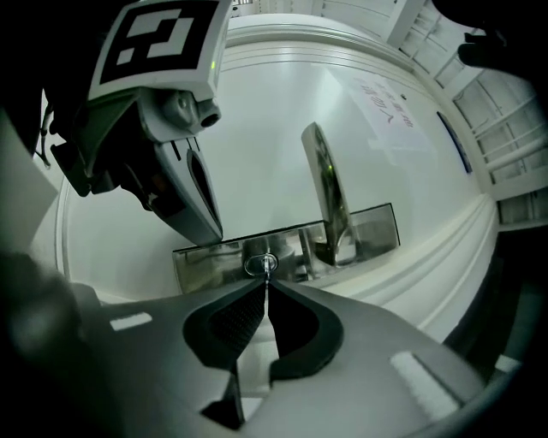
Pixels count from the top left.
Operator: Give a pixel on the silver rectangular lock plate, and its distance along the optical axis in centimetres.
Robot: x=377, y=225, 15 centimetres
